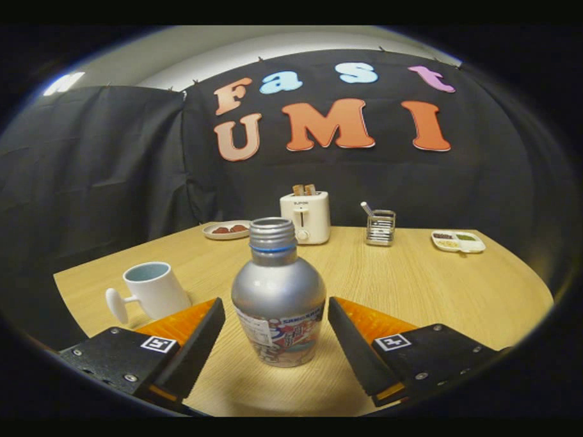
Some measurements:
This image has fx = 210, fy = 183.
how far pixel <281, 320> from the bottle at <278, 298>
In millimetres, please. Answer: They're about 19 mm apart.
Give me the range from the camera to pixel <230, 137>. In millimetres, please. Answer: It's roughly 932 mm from the lens.
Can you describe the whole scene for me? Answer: A gripper with two black and orange jaws is positioned around a silver bottle on a light wooden table. A mug, a toaster with bread in it, a small wire holder and a couple of dishes of food sit around the table. Behind it hangs a dark curtain with large colourful letters on it.
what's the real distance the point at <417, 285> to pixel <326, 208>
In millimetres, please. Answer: Straight line: 337 mm.
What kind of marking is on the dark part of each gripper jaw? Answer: A black-and-white square marker
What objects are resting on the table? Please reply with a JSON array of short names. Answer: ["silver bottle", "white mug", "white toaster", "plate of food", "wire holder", "divided dish"]
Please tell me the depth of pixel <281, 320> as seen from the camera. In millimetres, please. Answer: It's about 121 mm away.
